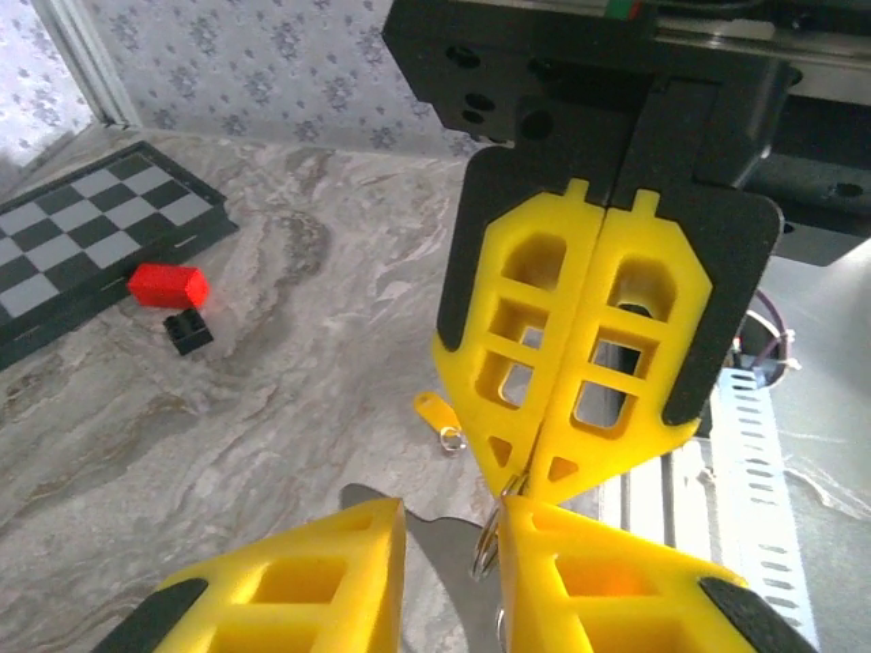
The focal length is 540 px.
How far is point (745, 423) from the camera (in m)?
0.417
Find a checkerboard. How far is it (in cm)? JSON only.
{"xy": [76, 234], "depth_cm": 52.2}
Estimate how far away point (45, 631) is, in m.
0.334
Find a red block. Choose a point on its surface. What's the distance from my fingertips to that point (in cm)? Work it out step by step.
Where the fingertips would meet: pixel (449, 528), depth ≈ 9.3 cm
Red block: pixel (161, 286), depth ≈ 49.1 cm
Forward = object depth - fingertip depth = 49.1 - 9.3 = 39.8 cm
Right of the fingertips ≈ -26.1 cm
Down from the fingertips ≈ -7.3 cm
Straight-line distance = √(forward² + right² + down²) = √(39.8² + (-26.1)² + (-7.3)²) = 48.2 cm
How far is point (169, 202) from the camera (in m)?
0.554
